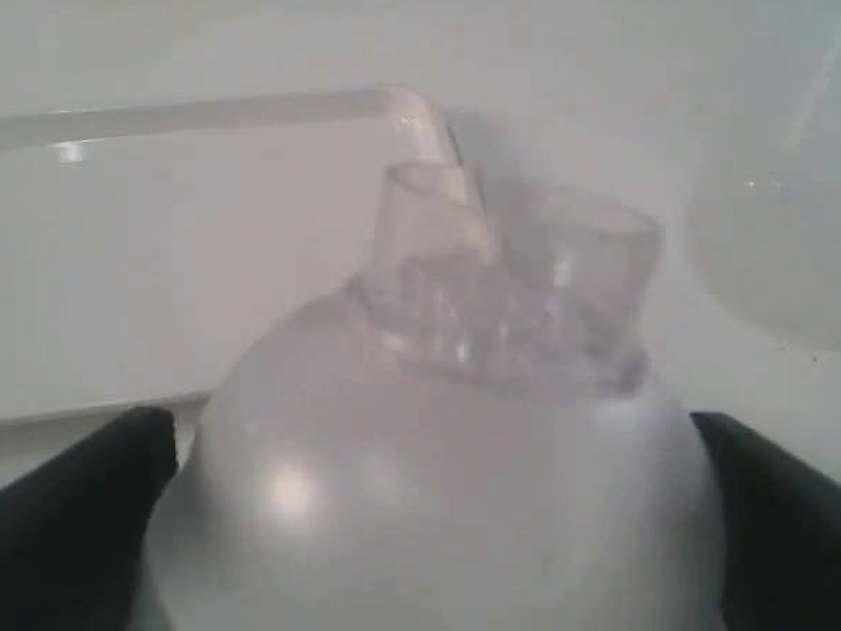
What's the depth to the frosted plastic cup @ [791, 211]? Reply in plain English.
Approximately 288 millimetres.
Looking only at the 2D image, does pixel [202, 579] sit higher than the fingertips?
Nope.
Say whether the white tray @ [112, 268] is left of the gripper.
yep
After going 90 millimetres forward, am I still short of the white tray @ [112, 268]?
yep
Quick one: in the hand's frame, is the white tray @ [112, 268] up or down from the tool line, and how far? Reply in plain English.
Move the gripper 23 millimetres down.
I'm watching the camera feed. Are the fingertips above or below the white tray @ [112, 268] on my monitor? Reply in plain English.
In the image, the fingertips are below the white tray @ [112, 268].
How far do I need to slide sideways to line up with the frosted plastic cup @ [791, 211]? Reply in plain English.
That's 153 millimetres to the right.
